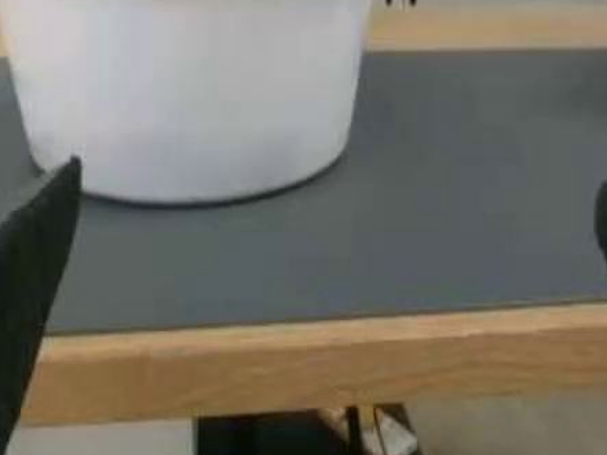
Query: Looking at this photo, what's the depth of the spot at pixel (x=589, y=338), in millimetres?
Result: 275
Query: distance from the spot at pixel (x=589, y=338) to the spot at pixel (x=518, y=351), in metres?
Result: 0.030
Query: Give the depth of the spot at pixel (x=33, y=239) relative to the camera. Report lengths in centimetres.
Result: 11.1
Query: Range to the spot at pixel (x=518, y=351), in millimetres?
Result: 274
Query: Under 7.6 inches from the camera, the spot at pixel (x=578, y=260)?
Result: No.
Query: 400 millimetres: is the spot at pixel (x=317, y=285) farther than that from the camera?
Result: No.
